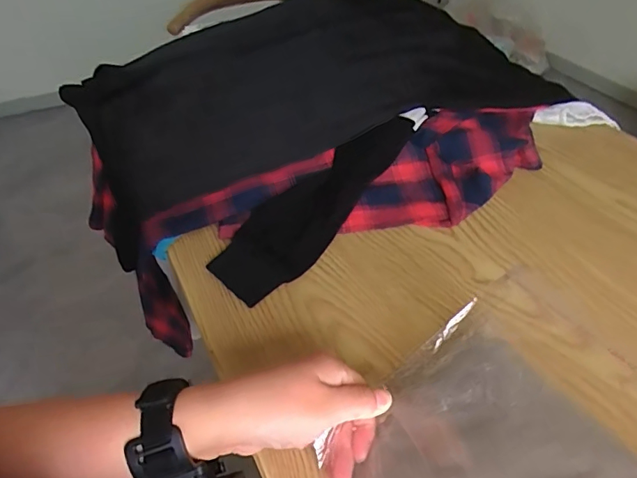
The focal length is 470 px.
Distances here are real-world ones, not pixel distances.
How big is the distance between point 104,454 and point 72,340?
130.8 cm

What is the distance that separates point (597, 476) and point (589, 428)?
0.117ft

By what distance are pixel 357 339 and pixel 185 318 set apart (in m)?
0.373

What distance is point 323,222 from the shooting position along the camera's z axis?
1.662 feet

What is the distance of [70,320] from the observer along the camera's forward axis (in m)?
1.413

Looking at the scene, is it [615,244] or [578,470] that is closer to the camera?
[578,470]

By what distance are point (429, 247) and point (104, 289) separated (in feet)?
3.831

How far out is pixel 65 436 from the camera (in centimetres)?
28.7

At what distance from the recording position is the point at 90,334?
55.98 inches

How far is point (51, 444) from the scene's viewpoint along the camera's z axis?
286mm

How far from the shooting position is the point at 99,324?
1414mm

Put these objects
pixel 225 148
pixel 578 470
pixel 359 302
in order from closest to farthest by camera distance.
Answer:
pixel 578 470
pixel 359 302
pixel 225 148

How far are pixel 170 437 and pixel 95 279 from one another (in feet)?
4.078

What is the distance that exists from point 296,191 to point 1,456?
35.5 cm

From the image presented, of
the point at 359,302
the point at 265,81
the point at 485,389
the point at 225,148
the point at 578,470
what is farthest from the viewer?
the point at 265,81

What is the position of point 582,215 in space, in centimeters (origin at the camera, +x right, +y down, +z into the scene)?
(28.9, -2.6, 52.0)

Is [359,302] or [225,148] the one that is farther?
[225,148]

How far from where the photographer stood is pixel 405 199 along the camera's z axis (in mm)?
540

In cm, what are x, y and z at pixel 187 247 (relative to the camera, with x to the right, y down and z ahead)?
(-14.4, 0.9, 51.5)

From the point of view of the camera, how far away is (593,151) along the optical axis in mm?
609

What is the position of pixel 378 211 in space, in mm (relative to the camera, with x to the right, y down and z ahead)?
(67, -31, 531)

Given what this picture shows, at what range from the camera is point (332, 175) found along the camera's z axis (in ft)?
1.796
